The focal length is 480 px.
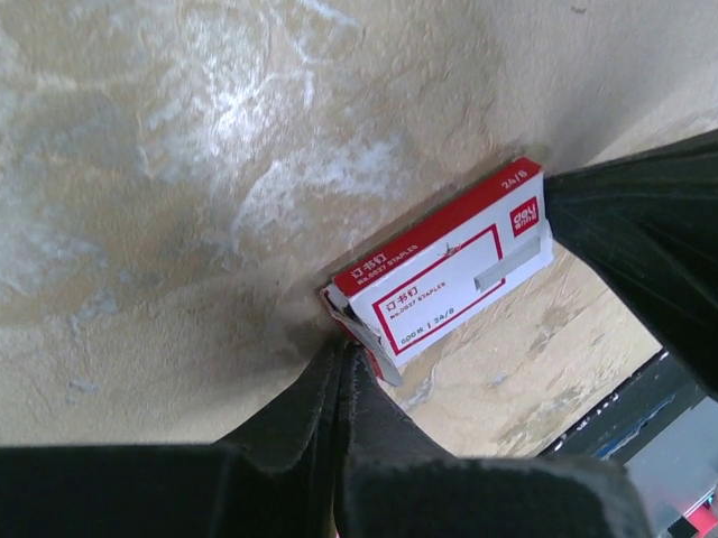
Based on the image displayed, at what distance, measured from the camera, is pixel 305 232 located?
0.403 feet

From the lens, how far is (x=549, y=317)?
0.207 meters

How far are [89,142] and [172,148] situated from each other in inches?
0.57

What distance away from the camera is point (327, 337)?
0.146m

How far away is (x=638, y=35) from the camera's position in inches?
5.66

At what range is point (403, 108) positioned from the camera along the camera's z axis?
118 mm

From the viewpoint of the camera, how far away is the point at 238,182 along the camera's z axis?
0.353 feet

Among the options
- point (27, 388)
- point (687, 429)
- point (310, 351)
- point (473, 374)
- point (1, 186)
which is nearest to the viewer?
point (1, 186)

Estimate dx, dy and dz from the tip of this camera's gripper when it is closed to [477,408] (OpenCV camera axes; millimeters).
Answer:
(58, 38, 69)

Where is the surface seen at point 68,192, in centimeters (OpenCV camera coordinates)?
(-5.5, -1.5, 9.2)

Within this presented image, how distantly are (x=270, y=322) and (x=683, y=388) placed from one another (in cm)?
33.7

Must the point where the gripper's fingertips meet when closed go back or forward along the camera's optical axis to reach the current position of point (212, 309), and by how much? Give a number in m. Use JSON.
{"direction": "back", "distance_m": 0.027}

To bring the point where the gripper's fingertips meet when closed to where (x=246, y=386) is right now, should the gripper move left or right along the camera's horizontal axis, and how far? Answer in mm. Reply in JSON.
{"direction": "left", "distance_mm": 28}

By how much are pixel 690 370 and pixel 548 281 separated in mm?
72

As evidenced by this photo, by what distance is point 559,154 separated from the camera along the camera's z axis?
15.4 centimetres

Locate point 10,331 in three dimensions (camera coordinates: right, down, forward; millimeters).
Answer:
(-72, 13, 100)

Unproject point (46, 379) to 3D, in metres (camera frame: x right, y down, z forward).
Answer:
(-0.071, 0.025, 0.110)

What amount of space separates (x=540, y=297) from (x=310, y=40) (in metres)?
0.140

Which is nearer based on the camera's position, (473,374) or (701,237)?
(701,237)

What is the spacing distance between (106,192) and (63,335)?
0.115ft

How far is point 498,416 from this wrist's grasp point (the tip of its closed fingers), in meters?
0.121

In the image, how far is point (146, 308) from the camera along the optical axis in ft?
0.370

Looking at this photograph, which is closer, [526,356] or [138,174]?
[138,174]

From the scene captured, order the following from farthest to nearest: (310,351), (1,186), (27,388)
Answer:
(310,351) > (27,388) > (1,186)

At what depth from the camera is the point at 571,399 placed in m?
0.267

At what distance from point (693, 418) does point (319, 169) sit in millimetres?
439
